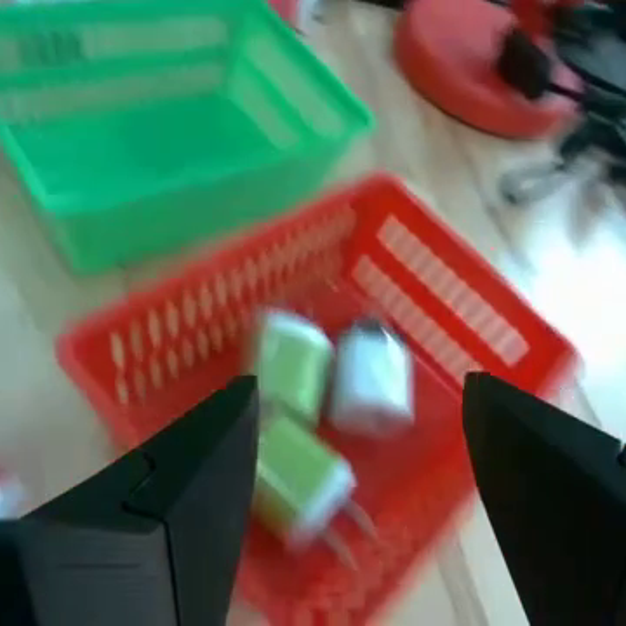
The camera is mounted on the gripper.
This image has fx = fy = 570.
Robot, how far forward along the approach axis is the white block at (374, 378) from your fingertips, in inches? 3.7
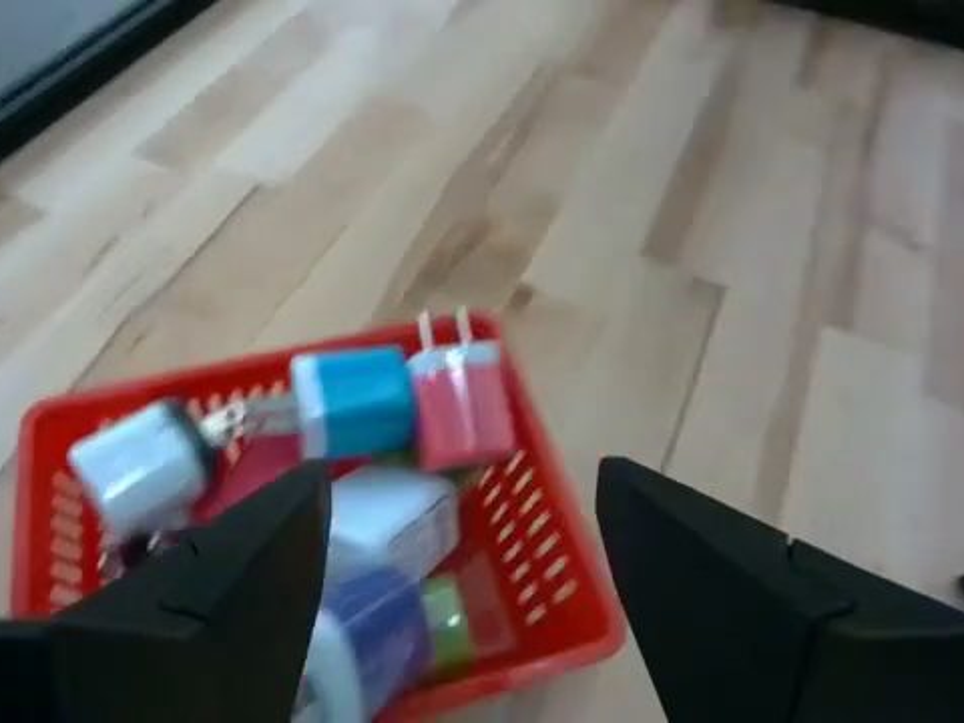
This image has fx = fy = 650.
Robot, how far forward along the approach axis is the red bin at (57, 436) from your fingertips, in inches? 3.0
